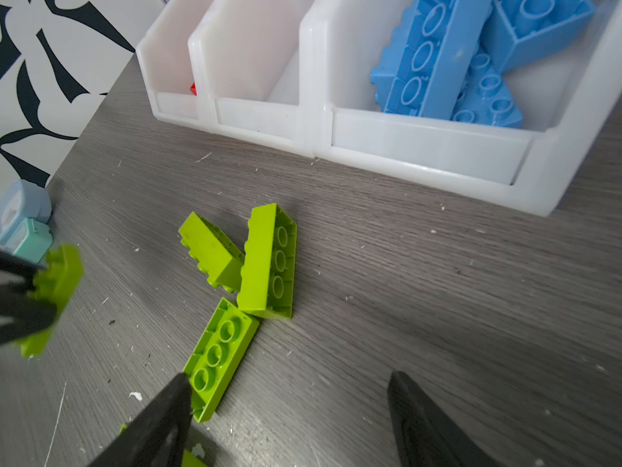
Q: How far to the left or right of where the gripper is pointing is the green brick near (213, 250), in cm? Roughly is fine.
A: Left 5cm
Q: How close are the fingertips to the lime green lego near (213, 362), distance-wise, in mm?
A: 95mm
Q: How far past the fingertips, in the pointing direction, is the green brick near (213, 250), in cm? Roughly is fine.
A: 9cm
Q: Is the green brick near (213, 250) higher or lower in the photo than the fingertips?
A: Higher
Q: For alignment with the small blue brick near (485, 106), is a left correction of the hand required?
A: No
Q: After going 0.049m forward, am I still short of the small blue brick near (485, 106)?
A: Yes
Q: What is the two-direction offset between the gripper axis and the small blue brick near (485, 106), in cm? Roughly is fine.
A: Right 10cm / up 8cm
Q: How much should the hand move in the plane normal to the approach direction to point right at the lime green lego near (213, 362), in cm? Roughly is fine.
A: Left 5cm / down 6cm
